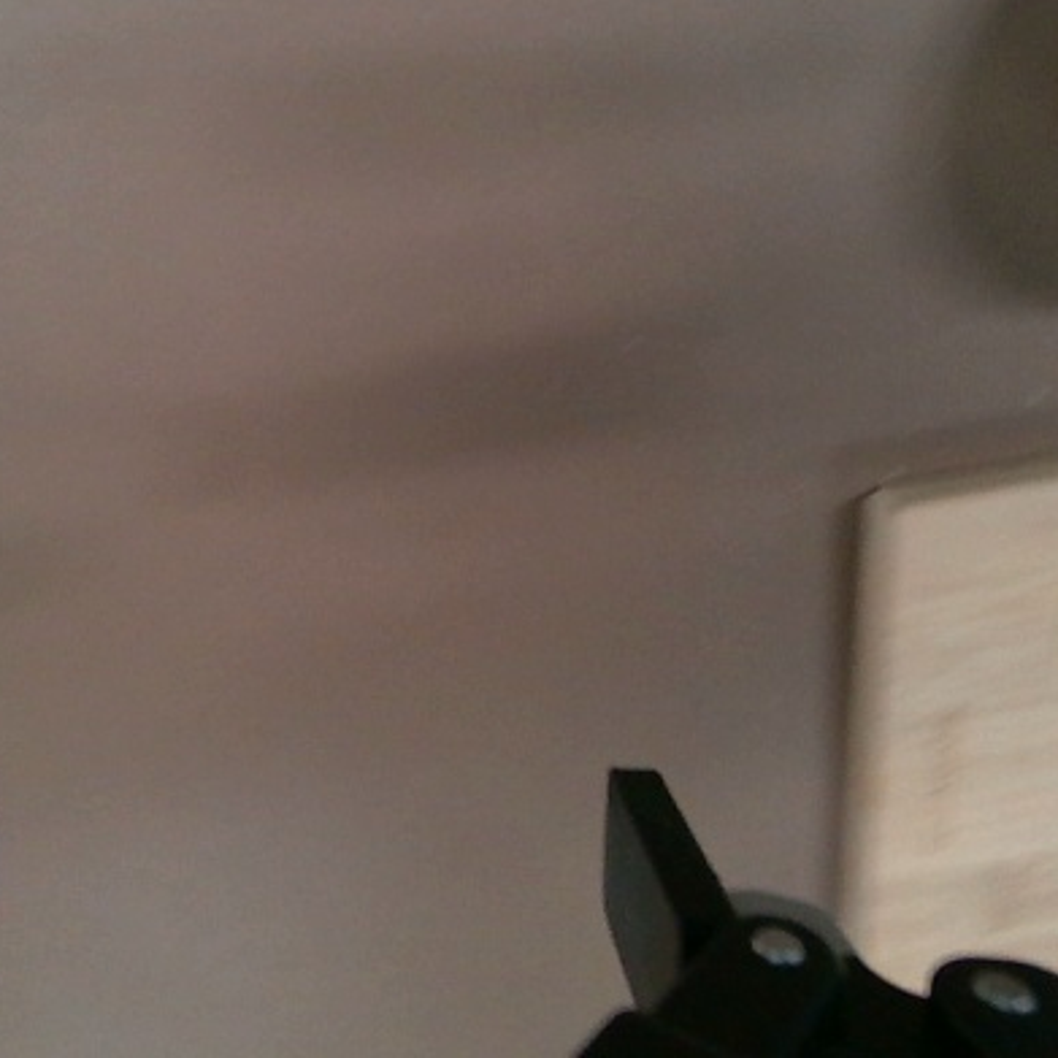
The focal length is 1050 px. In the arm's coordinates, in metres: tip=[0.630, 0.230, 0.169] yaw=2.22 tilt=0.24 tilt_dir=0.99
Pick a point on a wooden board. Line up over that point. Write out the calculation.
Wooden board: at (1040, 813)
Where the gripper would land: (291, 419)
Error right in the image ≈ 0.282 m
Error up in the image ≈ -0.170 m
Image right, in the arm's axes = (cos(yaw), sin(yaw)) = (cos(2.22), sin(2.22)) = (-0.605, 0.797)
Image up, in the arm's axes = (-sin(yaw), cos(yaw)) = (-0.797, -0.605)
Move = error right × image right + error up × image up = 0.282 × (-0.605, 0.797) + (-0.170) × (-0.797, -0.605) = (-0.035, 0.328) m
Target = tip + move = (0.630, 0.230) + (-0.035, 0.328) = (0.595, 0.558) m
Distance to move = √((-0.035)² + 0.328²) = 0.330 m
Lined up already (within 0.02 m)? 0.330 ≥ 0.02, so no
